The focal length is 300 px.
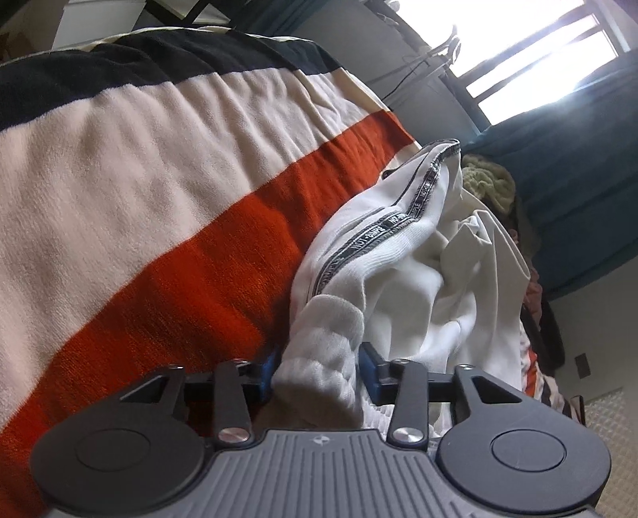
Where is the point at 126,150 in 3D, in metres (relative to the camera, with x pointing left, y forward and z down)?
(0.117, 0.138, -0.077)

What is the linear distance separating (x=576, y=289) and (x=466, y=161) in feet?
4.584

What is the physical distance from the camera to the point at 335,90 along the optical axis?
0.459 m

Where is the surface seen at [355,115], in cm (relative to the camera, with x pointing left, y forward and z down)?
(-5.8, 45.8, -28.1)

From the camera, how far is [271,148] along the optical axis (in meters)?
0.248

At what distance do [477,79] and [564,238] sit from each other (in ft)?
3.889

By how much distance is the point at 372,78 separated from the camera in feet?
4.536

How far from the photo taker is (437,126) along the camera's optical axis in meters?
1.474

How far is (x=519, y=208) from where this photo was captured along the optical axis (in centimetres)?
140.5

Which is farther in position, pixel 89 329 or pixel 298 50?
pixel 298 50

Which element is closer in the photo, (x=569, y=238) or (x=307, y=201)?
(x=307, y=201)

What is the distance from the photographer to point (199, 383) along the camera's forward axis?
0.303 feet

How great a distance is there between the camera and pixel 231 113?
0.733 feet

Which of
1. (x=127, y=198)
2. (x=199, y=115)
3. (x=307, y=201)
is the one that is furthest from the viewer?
(x=307, y=201)

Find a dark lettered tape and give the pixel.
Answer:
(382, 231)

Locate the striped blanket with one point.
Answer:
(159,207)

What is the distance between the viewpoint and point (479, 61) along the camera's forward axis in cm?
126.1

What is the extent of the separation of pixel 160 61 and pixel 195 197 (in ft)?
0.479

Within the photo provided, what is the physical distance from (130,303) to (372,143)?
456 mm
